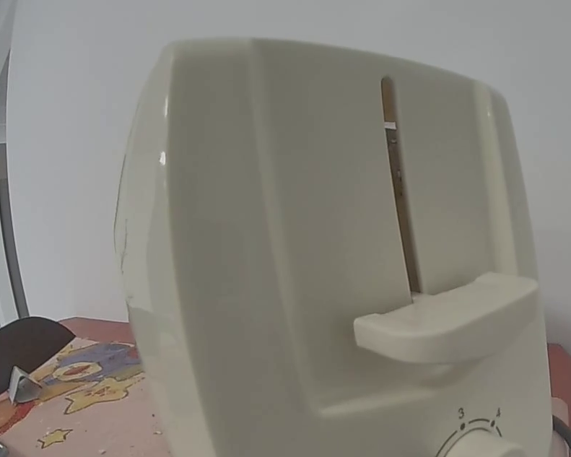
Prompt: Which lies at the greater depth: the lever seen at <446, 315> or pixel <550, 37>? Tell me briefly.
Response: Pixel <550, 37>, I'd say.

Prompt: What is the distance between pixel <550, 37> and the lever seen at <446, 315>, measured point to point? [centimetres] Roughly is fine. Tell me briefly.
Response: Around 27 cm, point to point.

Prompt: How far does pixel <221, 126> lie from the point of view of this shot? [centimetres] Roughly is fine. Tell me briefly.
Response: 8 cm from the camera.

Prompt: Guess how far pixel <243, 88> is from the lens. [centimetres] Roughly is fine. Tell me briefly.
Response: Looks like 8 cm.

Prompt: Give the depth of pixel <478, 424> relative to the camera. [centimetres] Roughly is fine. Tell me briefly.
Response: Looks like 9 cm.

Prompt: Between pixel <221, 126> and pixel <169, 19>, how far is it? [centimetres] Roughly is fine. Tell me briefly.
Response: Roughly 61 cm.

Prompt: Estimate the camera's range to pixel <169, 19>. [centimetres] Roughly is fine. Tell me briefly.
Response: 58 cm, roughly.

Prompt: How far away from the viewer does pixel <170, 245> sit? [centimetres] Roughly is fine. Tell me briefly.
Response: About 7 cm from the camera.

